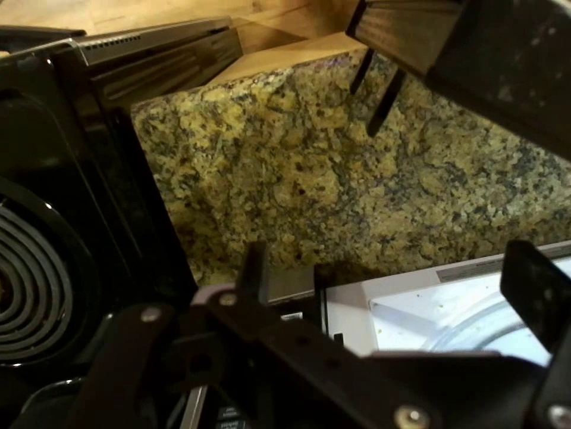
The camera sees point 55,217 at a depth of 39.3 cm.
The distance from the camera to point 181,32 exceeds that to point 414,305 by 28.0 cm.
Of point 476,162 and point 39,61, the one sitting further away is point 476,162.
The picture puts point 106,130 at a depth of 39.4 cm.
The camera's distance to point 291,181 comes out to 43.4 cm.
